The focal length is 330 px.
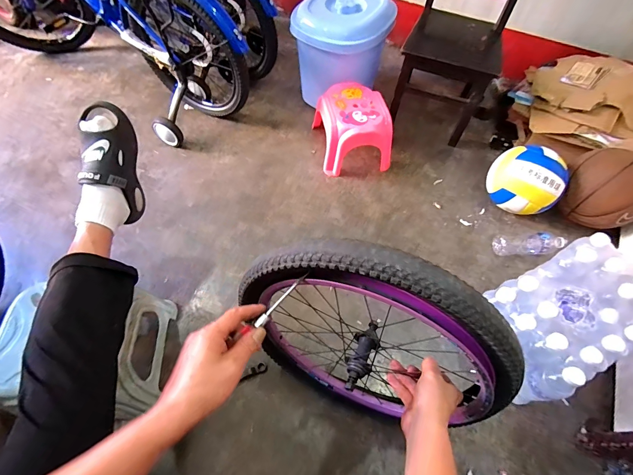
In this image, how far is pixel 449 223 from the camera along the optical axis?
3.476ft

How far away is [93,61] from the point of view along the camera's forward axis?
57.22 inches

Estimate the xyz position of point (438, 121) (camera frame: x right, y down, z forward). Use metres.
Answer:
(0.480, -0.456, 1.315)

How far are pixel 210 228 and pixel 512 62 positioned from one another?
1.362 m

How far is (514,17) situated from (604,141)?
2.042 feet

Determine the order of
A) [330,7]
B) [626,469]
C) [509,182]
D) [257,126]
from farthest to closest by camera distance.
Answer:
[257,126]
[330,7]
[509,182]
[626,469]

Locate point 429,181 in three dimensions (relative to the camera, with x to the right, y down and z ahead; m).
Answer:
(0.391, -0.195, 1.153)

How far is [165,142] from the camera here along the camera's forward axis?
116.2 cm

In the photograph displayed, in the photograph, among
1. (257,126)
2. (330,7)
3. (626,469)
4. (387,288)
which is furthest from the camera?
(257,126)

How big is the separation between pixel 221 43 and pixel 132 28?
1.239 feet

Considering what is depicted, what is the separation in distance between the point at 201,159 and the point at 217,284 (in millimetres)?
495

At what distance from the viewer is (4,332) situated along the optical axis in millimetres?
618

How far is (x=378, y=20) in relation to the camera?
1090 millimetres

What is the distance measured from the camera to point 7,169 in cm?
111.2

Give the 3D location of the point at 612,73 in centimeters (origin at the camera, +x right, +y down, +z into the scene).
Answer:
(97.5, -54.2, 110.0)

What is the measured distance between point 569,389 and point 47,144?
5.449 feet

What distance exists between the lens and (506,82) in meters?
1.384

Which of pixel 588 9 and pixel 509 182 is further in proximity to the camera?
pixel 588 9

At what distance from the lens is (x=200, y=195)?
3.552 ft

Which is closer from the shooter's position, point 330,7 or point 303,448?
point 303,448

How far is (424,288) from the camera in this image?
0.408 m

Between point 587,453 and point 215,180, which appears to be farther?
point 215,180

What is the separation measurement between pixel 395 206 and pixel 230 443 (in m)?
0.789
